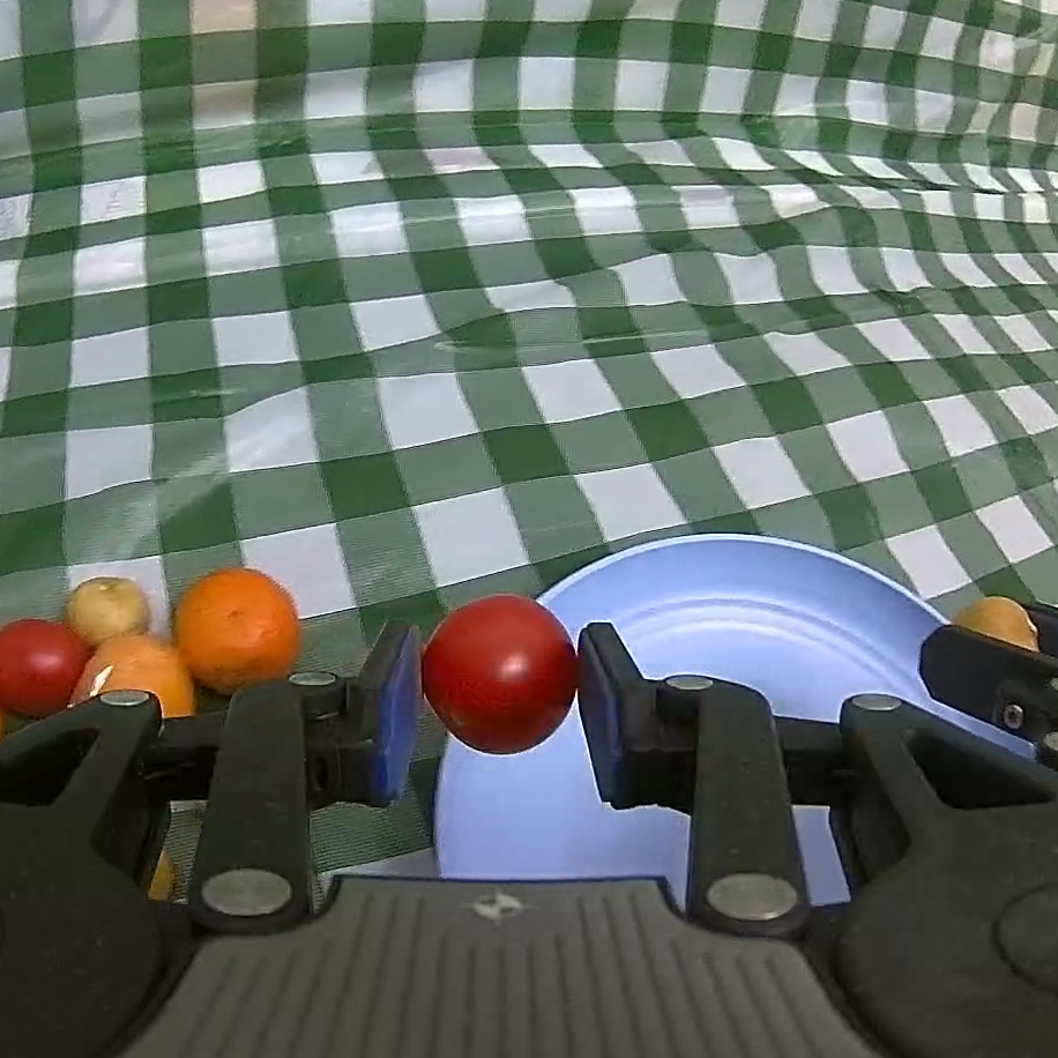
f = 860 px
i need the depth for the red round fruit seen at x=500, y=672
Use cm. 13.6
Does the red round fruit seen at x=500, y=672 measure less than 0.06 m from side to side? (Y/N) Y
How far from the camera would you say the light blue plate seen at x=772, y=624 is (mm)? 277
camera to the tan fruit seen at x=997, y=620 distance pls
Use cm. 17.6
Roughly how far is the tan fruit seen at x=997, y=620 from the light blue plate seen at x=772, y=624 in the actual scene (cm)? 10.6
